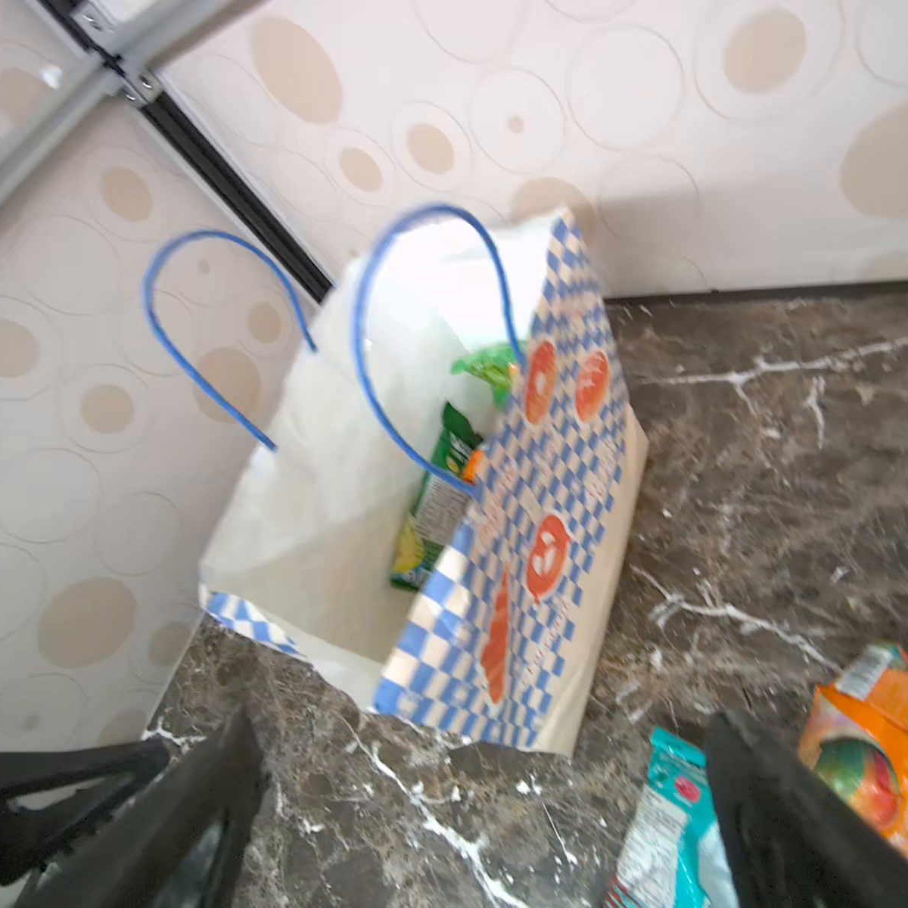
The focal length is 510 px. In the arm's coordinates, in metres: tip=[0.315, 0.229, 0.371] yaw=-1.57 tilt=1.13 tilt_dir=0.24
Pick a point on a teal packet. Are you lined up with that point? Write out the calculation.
Teal packet: pixel (671, 872)
Going straight down, the gripper lands at: (708, 808)
Gap right in the image ~ -0.024 m
Gap up in the image ~ -0.032 m
Image right, in the arm's axes = (cos(yaw), sin(yaw)) = (cos(-1.57), sin(-1.57)) = (0.001, -1.000)
Image up, in the arm's axes = (-sin(yaw), cos(yaw)) = (1.000, 0.001)
Move = gap right * image right + gap up * image up = -0.024 * (0.001, -1.000) + (-0.032) * (1.000, 0.001) = (-0.032, 0.024) m
Target = tip + move = (0.315, 0.229) + (-0.032, 0.024) = (0.283, 0.253) m
Length of the move = sqrt((-0.032)**2 + 0.024**2) = 0.040 m
Lined up (within 0.02 m)? 0.040 >= 0.02, so no
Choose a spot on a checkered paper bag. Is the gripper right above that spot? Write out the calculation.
Checkered paper bag: pixel (474, 657)
Going straight down, the gripper lands at: (708, 808)
Gap right in the image ~ -0.071 m
Gap up in the image ~ 0.051 m
Image right, in the arm's axes = (cos(yaw), sin(yaw)) = (cos(-1.57), sin(-1.57)) = (0.001, -1.000)
Image up, in the arm's axes = (-sin(yaw), cos(yaw)) = (1.000, 0.001)
Move = gap right * image right + gap up * image up = -0.071 * (0.001, -1.000) + 0.051 * (1.000, 0.001) = (0.051, 0.071) m
Target = tip + move = (0.315, 0.229) + (0.051, 0.071) = (0.366, 0.300) m
Length of the move = sqrt(0.051**2 + 0.071**2) = 0.087 m
Lined up (within 0.02 m)? 0.087 >= 0.02, so no
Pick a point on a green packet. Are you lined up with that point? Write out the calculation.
Green packet: pixel (439, 505)
Going straight down, the gripper lands at: (708, 808)
Gap right in the image ~ -0.169 m
Gap up in the image ~ 0.210 m
Image right, in the arm's axes = (cos(yaw), sin(yaw)) = (cos(-1.57), sin(-1.57)) = (0.001, -1.000)
Image up, in the arm's axes = (-sin(yaw), cos(yaw)) = (1.000, 0.001)
Move = gap right * image right + gap up * image up = -0.169 * (0.001, -1.000) + 0.210 * (1.000, 0.001) = (0.210, 0.169) m
Target = tip + move = (0.315, 0.229) + (0.210, 0.169) = (0.525, 0.398) m
Length of the move = sqrt(0.210**2 + 0.169**2) = 0.270 m
Lined up (within 0.02 m)? 0.270 >= 0.02, so no
